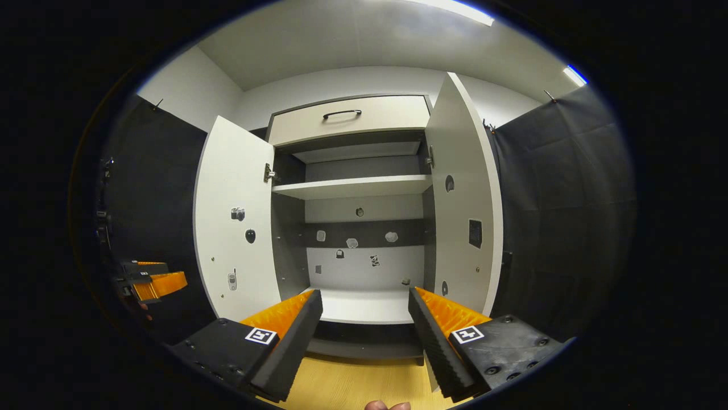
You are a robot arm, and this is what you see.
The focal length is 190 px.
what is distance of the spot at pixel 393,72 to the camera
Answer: 592 millimetres
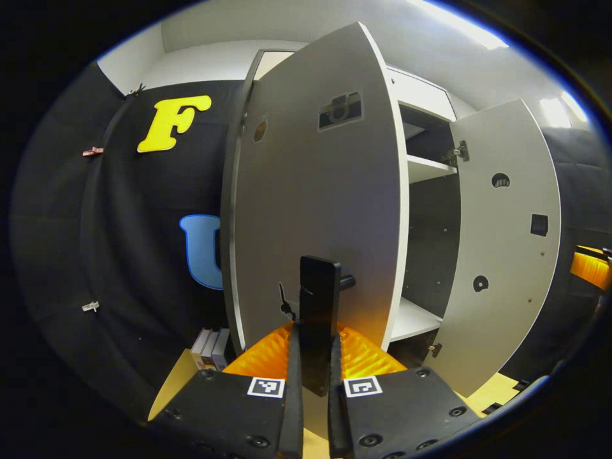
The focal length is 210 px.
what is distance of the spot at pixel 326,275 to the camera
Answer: 107 millimetres
